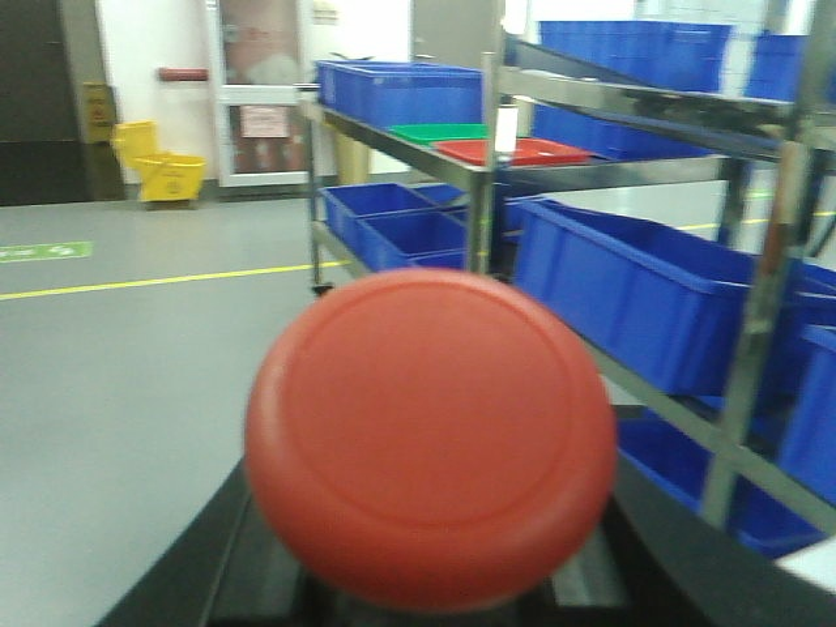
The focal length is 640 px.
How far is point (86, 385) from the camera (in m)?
2.14
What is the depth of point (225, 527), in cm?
8.4
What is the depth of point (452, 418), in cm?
7.4
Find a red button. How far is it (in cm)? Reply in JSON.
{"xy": [431, 438], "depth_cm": 7.3}
